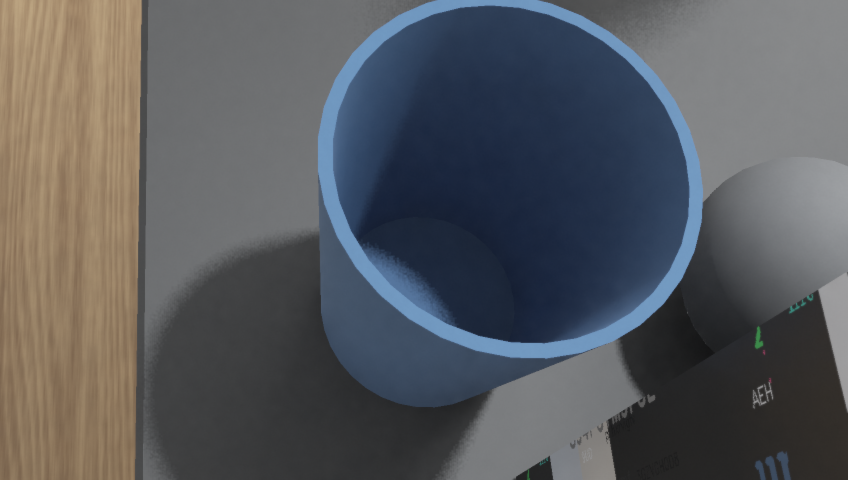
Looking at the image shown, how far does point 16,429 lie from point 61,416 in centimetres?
4.3

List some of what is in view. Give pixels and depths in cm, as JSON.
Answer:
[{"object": "cup", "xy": [496, 197], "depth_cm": 31.3}]

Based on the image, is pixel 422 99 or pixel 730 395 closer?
pixel 730 395

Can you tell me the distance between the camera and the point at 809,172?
0.982 ft

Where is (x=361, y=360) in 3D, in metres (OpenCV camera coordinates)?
(-0.015, 0.030, 0.286)

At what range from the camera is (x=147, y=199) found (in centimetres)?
31.9

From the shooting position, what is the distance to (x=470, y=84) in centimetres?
27.5

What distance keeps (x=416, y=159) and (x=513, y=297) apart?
0.173ft

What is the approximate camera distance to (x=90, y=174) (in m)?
1.232

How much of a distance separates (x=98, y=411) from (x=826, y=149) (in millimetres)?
918

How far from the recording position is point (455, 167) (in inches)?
12.08

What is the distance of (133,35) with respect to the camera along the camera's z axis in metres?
1.301

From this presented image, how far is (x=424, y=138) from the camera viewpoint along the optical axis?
0.292 metres

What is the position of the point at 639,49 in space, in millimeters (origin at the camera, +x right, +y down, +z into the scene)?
(69, -61, 371)

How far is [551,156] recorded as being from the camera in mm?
288

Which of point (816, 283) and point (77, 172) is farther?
point (77, 172)

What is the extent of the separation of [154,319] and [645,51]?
0.176 meters

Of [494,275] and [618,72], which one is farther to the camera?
[494,275]
